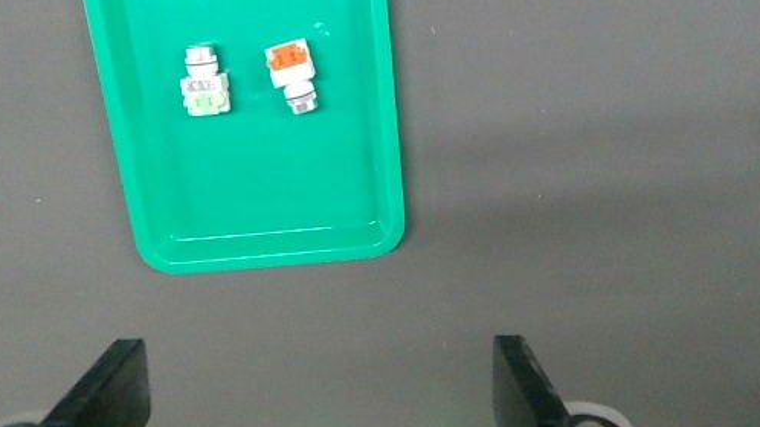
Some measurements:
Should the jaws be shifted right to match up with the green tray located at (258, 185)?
Nope.
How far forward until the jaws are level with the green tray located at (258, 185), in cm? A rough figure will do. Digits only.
42
